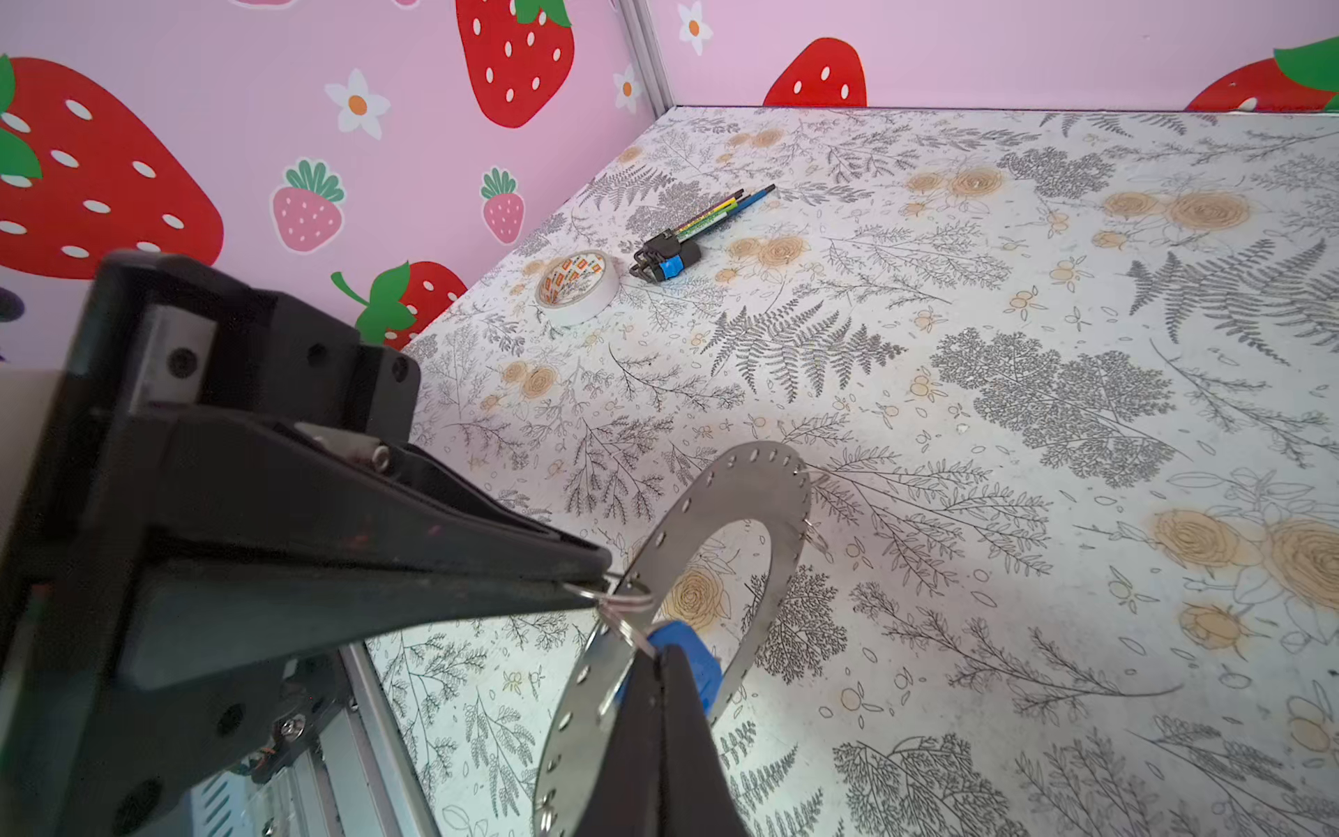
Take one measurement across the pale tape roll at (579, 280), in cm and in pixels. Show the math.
Physical size: about 9.6 cm
Opposite edges: (535, 301), (616, 275)
Size in pixels = sqrt((616 - 535)^2 + (301 - 275)^2) = 85 px
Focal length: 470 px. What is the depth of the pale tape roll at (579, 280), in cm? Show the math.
Distance = focal length * physical size / size in pixels = 470 * 9.6 / 85 = 53.1 cm
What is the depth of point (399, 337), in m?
0.652
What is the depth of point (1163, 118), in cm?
38.2
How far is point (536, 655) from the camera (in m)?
0.303
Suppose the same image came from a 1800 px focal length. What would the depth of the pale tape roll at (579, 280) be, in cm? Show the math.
Distance = focal length * physical size / size in pixels = 1800 * 9.6 / 85 = 203.3 cm
